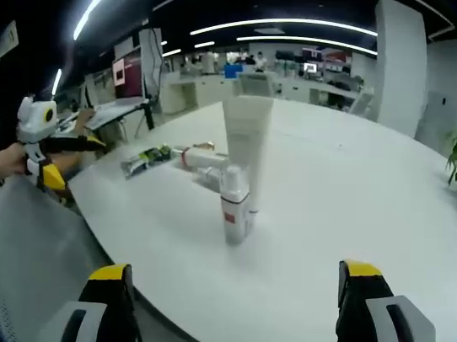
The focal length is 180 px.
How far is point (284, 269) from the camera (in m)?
0.214
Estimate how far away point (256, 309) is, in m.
0.173
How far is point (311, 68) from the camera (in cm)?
384.0
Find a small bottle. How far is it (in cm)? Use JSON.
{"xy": [233, 184], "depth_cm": 19.1}
